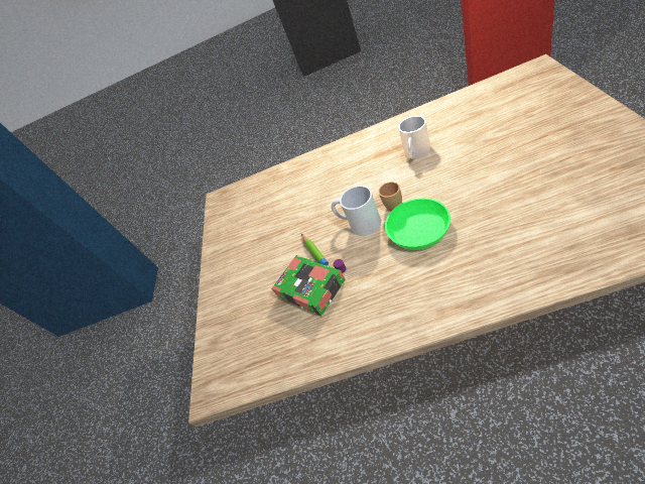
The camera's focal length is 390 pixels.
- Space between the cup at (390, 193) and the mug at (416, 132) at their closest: 11 cm
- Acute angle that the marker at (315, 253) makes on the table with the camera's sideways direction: 62 deg
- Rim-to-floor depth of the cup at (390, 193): 5 cm
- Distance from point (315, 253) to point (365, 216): 14 cm
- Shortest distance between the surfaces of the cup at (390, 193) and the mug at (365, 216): 2 cm
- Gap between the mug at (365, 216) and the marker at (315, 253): 8 cm
